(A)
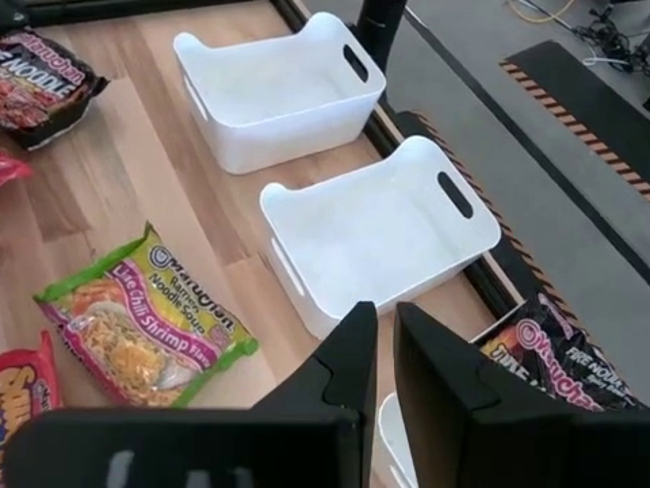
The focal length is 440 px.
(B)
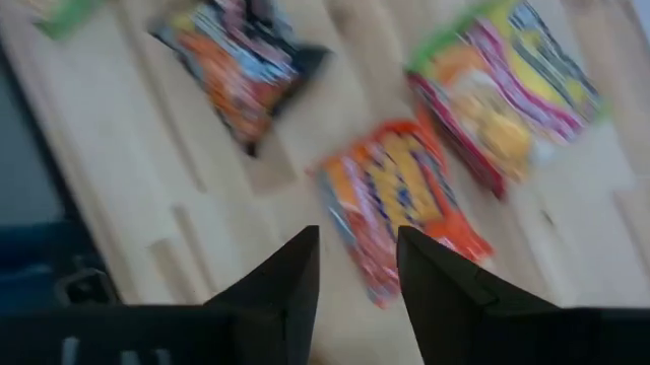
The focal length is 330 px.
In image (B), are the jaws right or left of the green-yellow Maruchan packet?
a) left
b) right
a
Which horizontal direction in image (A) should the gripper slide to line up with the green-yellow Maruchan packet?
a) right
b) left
b
